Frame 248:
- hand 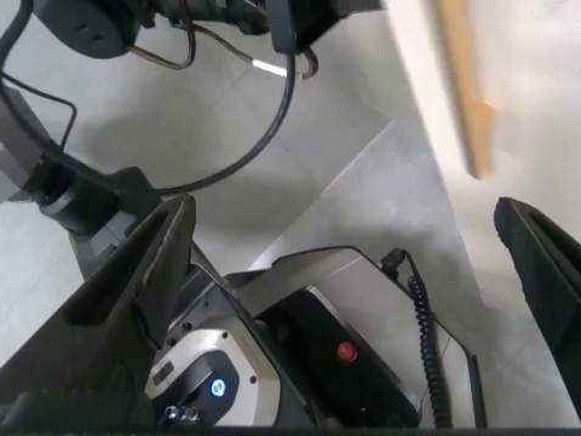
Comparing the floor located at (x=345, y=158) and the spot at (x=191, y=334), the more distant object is the floor located at (x=345, y=158).
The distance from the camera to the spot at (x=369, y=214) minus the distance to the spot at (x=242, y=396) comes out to fifty-two centimetres.
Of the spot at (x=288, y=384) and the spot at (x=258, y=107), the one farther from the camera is the spot at (x=258, y=107).
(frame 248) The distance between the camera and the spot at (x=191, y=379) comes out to forty-three centimetres.
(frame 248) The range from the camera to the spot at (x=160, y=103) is seventy-four centimetres.
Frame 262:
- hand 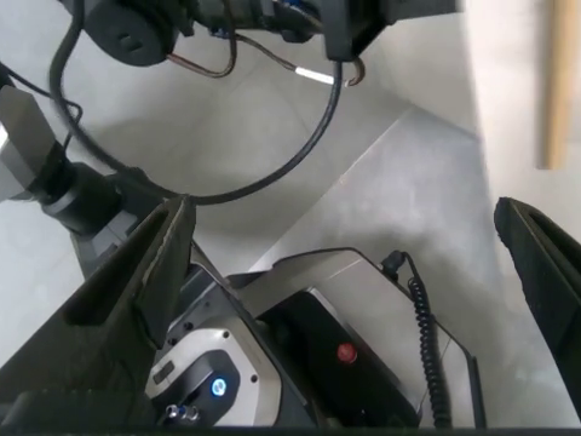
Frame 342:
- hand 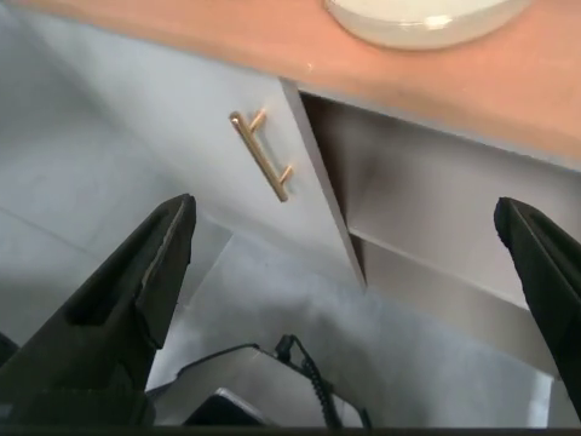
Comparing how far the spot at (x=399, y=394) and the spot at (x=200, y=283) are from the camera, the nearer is the spot at (x=399, y=394).
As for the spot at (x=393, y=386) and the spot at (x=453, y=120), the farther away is the spot at (x=393, y=386).
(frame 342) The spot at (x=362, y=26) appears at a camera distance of twenty-three centimetres.
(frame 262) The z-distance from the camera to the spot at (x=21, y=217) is seventy-one centimetres.
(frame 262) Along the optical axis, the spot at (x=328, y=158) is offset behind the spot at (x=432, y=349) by forty-five centimetres.
